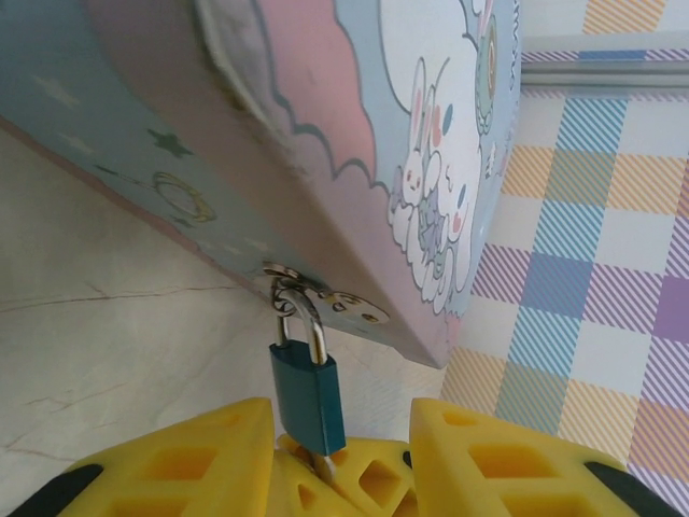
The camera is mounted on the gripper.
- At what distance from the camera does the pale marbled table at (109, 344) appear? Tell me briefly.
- About 117 mm from the camera.
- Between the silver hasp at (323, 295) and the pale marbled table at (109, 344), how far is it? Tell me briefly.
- Approximately 62 mm.
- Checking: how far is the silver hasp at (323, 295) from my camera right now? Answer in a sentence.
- I'd estimate 114 mm.
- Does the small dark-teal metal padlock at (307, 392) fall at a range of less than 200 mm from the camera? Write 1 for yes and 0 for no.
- 1
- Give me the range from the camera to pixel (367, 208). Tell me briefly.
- Approximately 77 mm.
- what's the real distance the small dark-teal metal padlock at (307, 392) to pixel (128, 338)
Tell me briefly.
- roughly 57 mm
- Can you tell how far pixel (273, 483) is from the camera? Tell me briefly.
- Depth: 117 mm.
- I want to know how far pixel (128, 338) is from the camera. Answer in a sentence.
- The depth is 122 mm.
